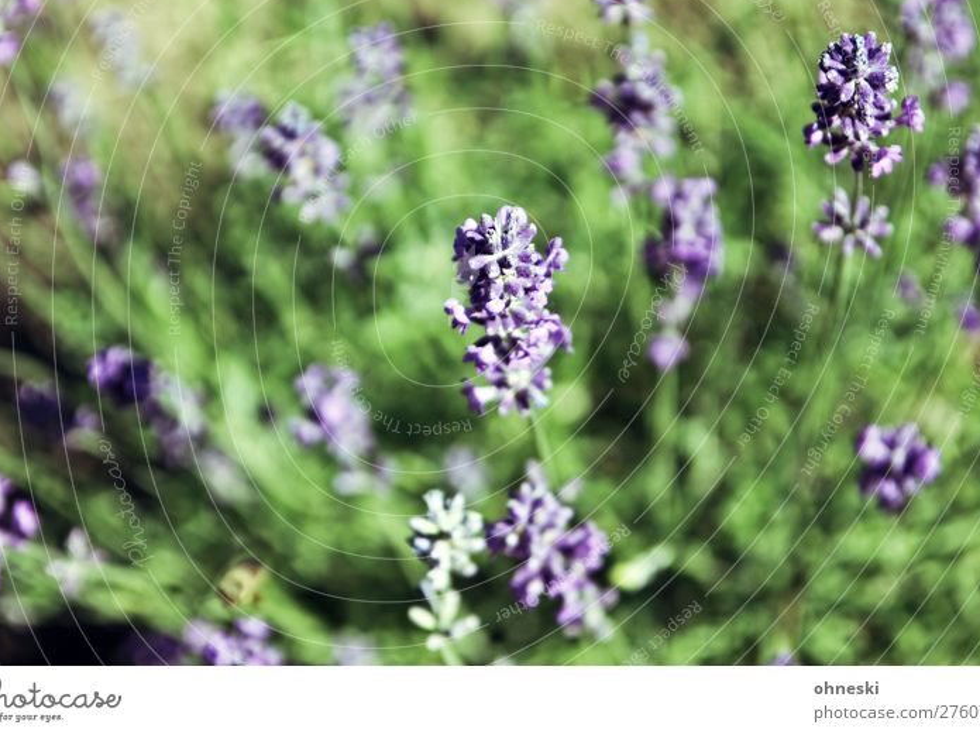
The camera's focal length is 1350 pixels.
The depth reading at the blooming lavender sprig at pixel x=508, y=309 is 27.7 centimetres.
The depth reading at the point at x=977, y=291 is 34.8 centimetres.
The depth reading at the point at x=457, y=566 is 33.6 centimetres.
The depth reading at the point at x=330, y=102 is 34.5 centimetres.
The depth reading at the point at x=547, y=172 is 35.0 centimetres.
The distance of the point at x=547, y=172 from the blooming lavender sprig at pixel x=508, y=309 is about 8.3 centimetres.
